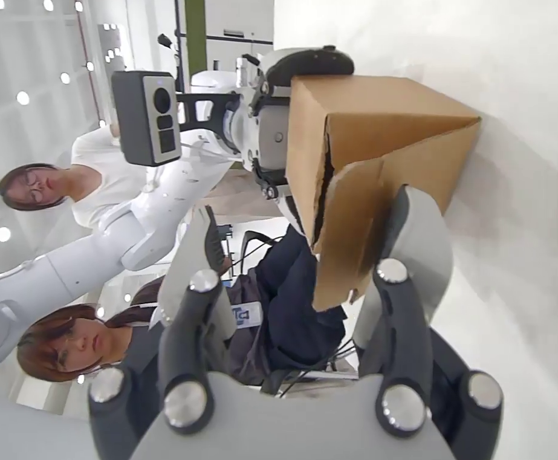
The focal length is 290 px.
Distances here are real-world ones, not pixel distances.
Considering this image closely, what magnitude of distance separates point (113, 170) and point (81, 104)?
7061 mm

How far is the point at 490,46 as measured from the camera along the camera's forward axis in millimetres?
121

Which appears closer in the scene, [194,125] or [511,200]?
[511,200]

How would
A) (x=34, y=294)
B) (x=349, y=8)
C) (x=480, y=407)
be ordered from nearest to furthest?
(x=480, y=407) < (x=349, y=8) < (x=34, y=294)

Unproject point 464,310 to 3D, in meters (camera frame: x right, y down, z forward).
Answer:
(0.113, 0.050, 0.166)

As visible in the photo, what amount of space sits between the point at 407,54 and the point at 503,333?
18.6 centimetres

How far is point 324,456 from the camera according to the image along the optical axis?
53mm

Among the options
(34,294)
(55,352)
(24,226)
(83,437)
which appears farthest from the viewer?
(24,226)

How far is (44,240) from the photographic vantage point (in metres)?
5.638

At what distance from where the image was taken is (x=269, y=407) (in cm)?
6.0

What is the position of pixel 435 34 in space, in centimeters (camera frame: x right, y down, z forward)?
(9.5, -12.0, 15.4)

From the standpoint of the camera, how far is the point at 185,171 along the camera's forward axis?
383mm

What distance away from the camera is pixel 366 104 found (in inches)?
5.06

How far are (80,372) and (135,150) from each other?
0.809 m

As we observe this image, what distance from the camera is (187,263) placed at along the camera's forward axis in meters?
0.103

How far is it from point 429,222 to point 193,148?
316 mm

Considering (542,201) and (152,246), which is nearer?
(542,201)

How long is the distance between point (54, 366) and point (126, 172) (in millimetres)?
688

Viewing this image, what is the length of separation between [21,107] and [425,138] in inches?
272.97

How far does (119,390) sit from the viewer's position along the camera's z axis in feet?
0.233

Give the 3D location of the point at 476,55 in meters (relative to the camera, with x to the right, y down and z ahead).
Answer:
(0.103, -0.091, 0.130)

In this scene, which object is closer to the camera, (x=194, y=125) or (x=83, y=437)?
(x=194, y=125)

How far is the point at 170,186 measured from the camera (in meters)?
0.409
